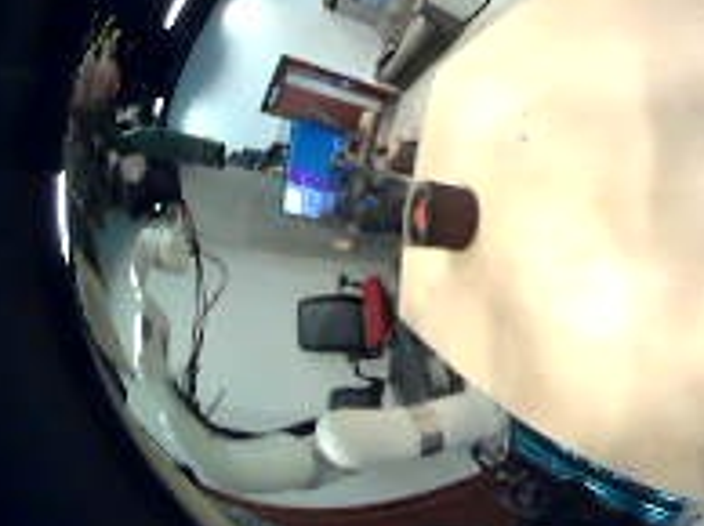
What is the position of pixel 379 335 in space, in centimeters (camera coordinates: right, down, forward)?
(15.5, 49.4, 206.7)

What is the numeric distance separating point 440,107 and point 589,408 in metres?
0.724

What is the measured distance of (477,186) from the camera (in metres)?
0.441

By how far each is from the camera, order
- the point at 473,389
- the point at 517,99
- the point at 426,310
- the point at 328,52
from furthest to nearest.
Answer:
the point at 328,52
the point at 426,310
the point at 473,389
the point at 517,99

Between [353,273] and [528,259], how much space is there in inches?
105.71

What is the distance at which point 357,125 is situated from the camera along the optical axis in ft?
13.189

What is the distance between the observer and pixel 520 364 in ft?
1.111

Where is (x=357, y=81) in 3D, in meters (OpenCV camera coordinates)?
(-0.203, -2.566, 3.871)

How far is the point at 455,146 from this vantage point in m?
0.534

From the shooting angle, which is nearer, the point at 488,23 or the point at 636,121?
the point at 636,121

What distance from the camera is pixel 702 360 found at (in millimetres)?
99

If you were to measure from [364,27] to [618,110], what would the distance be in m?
5.006

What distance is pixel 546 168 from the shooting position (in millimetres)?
270

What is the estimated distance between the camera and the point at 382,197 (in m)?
0.421

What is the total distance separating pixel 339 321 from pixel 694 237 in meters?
2.401

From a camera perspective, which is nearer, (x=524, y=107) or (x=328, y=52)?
(x=524, y=107)

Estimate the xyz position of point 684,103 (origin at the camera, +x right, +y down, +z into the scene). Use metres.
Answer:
(0.259, -0.128, 0.078)

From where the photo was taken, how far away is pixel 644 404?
0.157 metres

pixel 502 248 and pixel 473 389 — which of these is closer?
pixel 502 248

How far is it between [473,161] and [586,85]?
0.269m

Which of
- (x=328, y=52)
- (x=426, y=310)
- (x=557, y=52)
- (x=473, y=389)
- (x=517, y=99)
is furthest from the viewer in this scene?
(x=328, y=52)

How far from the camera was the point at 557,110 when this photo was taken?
0.244 m

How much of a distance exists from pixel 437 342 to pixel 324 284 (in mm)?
2318
